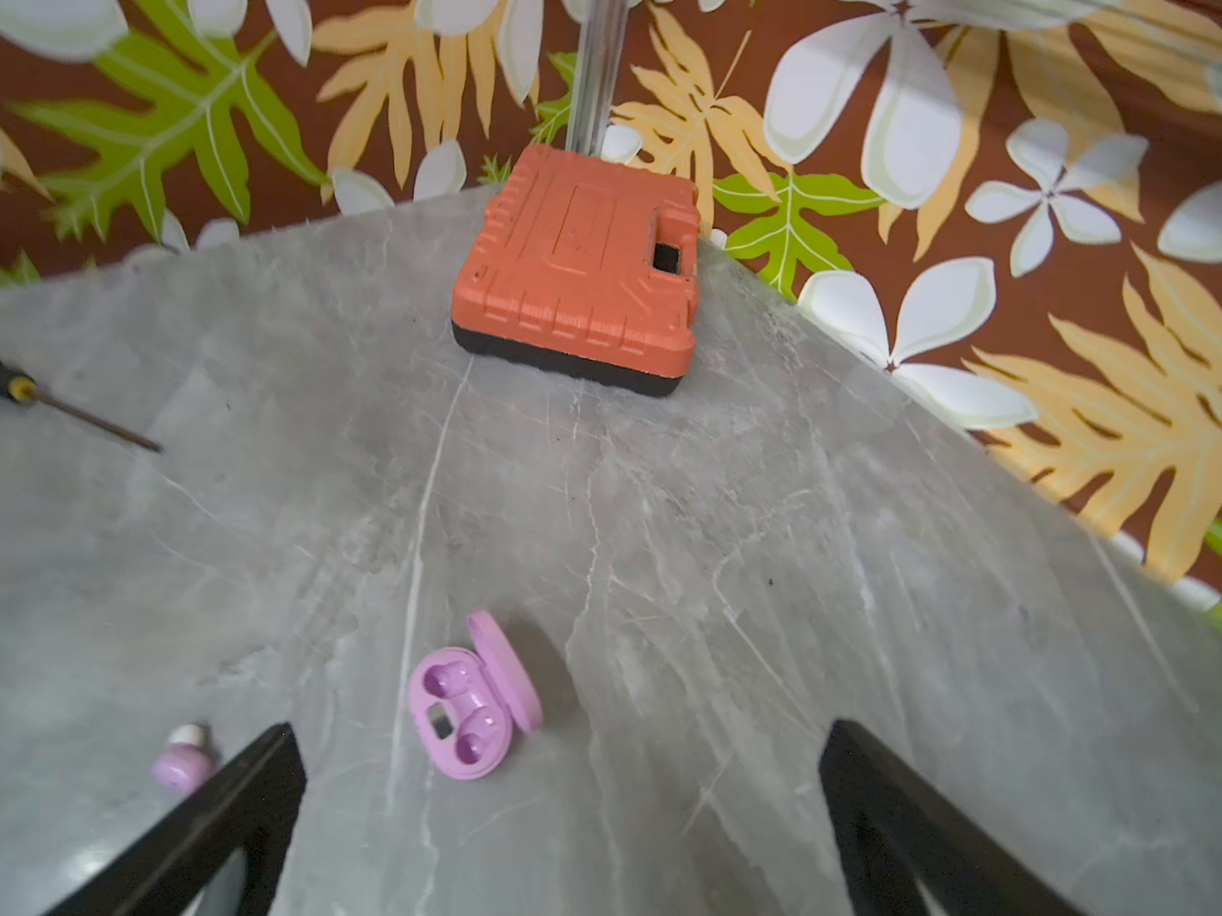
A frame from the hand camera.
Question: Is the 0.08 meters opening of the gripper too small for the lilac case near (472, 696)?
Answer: No

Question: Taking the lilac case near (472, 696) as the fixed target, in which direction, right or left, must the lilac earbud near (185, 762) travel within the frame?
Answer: Right

